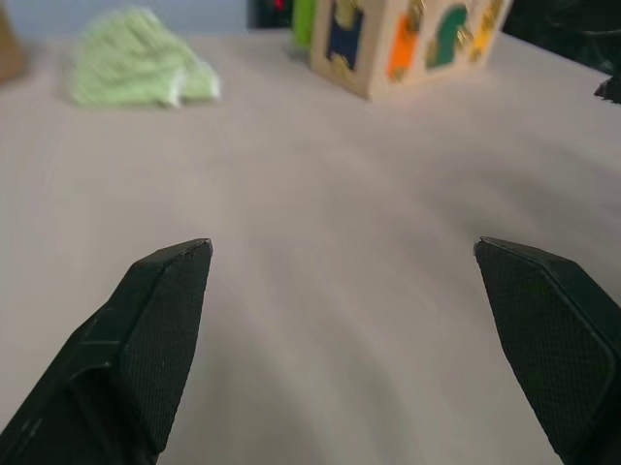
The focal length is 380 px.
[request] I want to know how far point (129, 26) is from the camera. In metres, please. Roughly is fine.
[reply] 0.40 metres
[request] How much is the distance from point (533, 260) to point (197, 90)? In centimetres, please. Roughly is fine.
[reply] 41 centimetres
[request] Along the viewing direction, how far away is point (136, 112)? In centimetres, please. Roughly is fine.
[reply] 39 centimetres
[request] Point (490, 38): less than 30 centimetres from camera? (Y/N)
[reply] N
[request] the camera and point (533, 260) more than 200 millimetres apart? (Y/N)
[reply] N
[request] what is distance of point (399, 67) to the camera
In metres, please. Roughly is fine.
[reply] 0.45 metres
